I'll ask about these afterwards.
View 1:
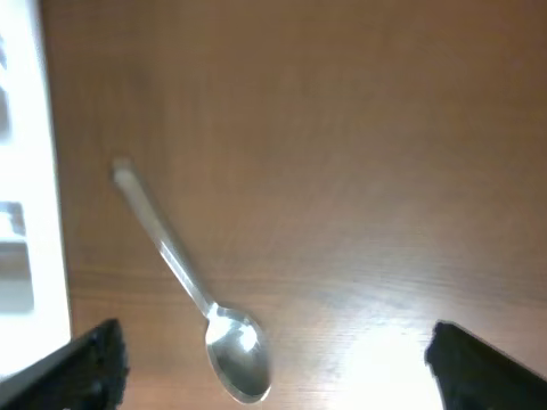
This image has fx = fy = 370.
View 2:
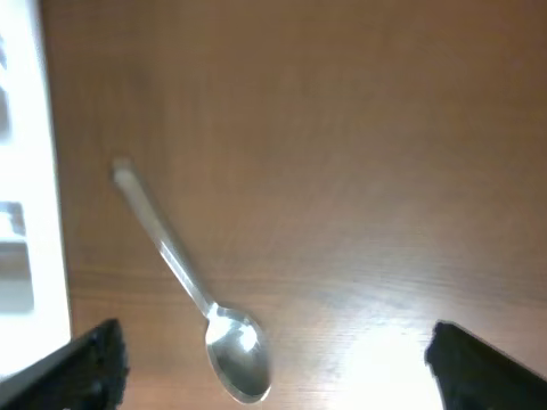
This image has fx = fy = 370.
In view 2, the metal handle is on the left.
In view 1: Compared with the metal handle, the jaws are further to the right in the image.
